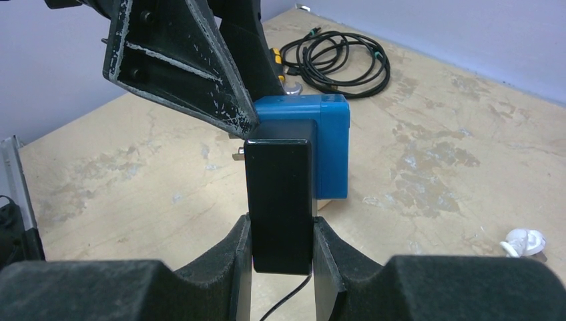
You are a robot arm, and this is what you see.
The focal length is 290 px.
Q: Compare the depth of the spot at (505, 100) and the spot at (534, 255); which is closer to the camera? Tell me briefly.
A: That's the spot at (534, 255).
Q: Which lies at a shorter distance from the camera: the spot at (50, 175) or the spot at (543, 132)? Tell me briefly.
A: It's the spot at (543, 132).
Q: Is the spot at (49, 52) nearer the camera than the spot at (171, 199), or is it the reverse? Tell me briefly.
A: Closer: the spot at (171, 199)
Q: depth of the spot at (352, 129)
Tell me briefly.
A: Around 0.464 m.
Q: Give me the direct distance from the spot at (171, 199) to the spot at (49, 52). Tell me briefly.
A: About 0.386 m, straight-line.
